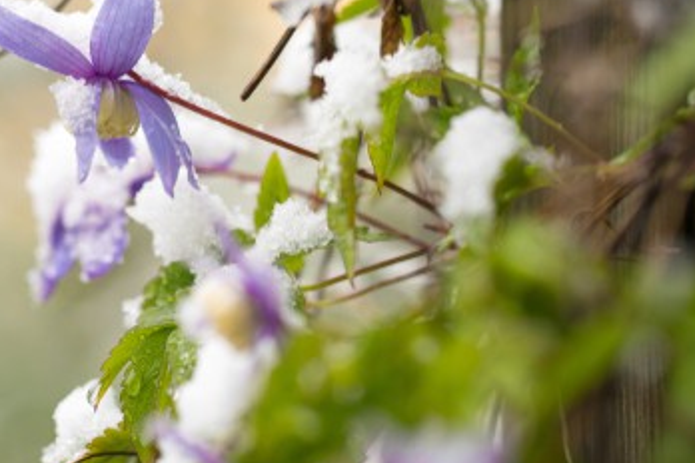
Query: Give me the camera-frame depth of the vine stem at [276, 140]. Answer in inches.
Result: approximately 14.4 in
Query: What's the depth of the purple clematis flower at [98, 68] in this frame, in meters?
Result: approximately 0.349 m
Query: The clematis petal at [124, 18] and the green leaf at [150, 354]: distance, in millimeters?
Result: approximately 68 mm
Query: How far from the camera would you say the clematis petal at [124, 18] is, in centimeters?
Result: approximately 34.2 cm
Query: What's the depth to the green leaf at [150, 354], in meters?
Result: approximately 0.364 m
